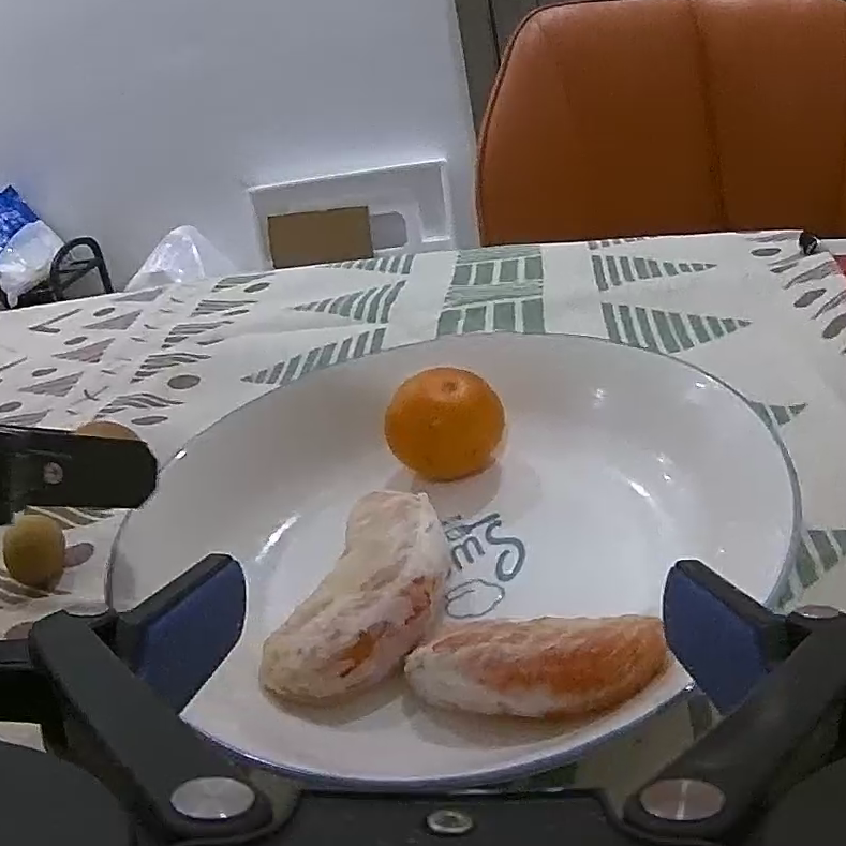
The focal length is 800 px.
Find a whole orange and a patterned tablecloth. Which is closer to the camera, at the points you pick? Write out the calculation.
Whole orange: pixel (444, 421), depth ≈ 28.1 cm
Patterned tablecloth: pixel (514, 297), depth ≈ 43.8 cm
Compare the depths: 28.1 < 43.8
Closer: whole orange
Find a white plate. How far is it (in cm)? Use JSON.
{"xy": [696, 407], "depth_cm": 26.0}
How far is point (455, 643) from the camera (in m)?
0.195
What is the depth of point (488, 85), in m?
1.616
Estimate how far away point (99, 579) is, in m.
0.276
